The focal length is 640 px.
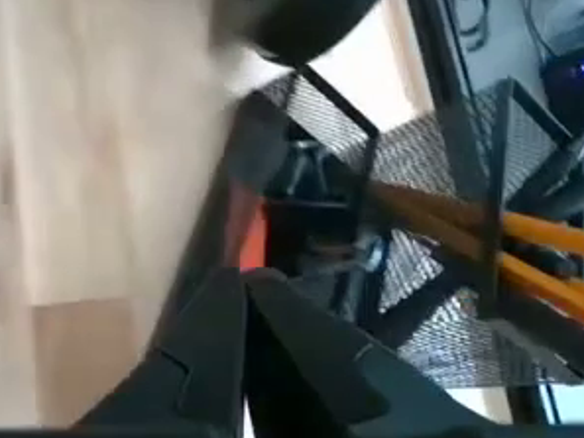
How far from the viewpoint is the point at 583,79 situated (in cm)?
272.4

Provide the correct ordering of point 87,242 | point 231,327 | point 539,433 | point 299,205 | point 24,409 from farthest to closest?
point 299,205 > point 87,242 > point 24,409 > point 231,327 > point 539,433

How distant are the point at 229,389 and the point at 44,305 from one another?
0.155 m

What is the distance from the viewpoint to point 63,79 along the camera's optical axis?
22.3 centimetres

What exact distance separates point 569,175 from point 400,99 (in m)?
0.137

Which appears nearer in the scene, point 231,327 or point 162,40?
point 231,327

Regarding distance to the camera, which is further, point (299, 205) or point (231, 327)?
point (299, 205)

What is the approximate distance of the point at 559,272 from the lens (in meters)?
0.223

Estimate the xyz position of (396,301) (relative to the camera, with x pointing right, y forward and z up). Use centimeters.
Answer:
(3.9, 26.1, -3.2)

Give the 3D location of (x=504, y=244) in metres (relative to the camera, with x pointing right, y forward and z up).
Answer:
(0.071, 0.234, -0.008)

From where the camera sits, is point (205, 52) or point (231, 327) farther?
point (205, 52)

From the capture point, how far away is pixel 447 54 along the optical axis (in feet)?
1.311

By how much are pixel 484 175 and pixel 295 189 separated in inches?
2.92

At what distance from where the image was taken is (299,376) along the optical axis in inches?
2.81

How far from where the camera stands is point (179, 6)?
0.273 m

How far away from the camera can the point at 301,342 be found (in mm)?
78

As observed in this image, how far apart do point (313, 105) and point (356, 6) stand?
0.192ft

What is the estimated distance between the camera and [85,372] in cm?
20.6

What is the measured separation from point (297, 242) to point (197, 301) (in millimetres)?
179

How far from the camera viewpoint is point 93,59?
0.235 metres

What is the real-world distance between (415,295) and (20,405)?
5.82 inches

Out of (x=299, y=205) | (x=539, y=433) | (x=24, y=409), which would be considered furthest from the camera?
(x=299, y=205)

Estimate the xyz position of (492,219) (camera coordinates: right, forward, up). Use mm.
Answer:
(67, 233, 0)
